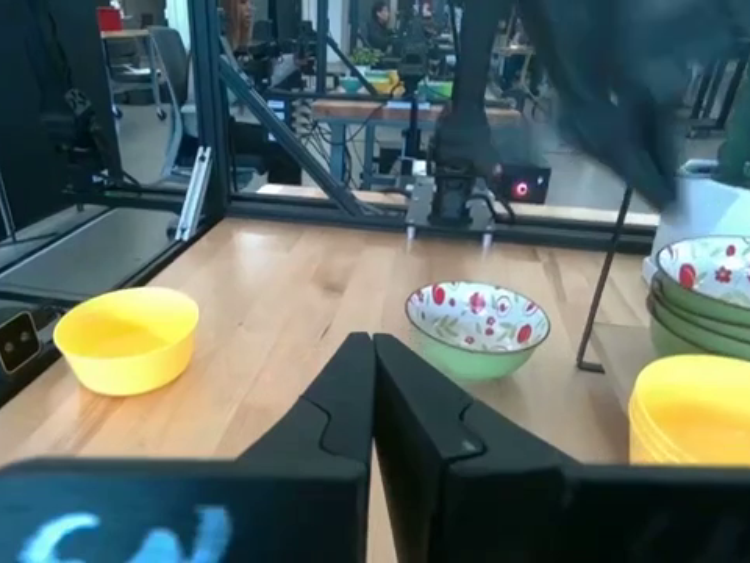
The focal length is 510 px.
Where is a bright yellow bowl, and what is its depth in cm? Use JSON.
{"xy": [124, 337], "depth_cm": 48.5}
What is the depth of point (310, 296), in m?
0.57
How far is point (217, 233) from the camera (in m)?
0.75
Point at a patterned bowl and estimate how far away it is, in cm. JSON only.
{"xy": [482, 326], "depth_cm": 47.9}
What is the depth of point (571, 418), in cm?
39.2
